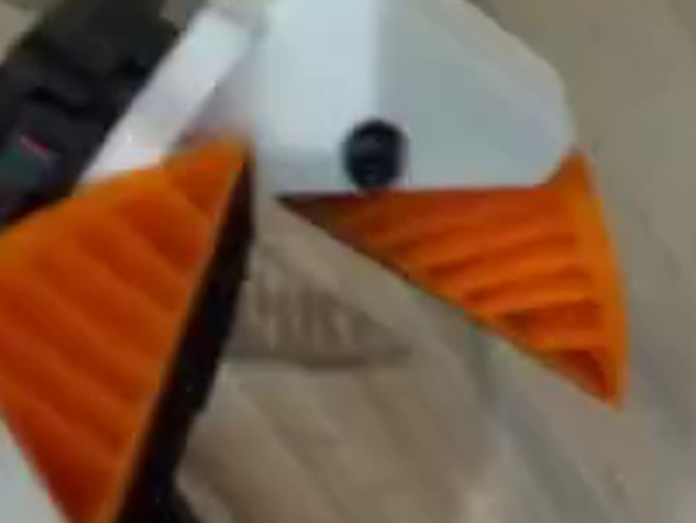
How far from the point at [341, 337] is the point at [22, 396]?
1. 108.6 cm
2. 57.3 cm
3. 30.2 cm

3

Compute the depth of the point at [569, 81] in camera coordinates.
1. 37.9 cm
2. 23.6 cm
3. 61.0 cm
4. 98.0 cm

1

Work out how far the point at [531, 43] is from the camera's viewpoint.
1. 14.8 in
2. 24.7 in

1

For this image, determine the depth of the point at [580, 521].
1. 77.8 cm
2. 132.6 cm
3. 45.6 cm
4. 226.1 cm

3

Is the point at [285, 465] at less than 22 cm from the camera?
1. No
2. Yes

1

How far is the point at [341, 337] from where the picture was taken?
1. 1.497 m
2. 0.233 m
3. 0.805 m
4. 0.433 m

4

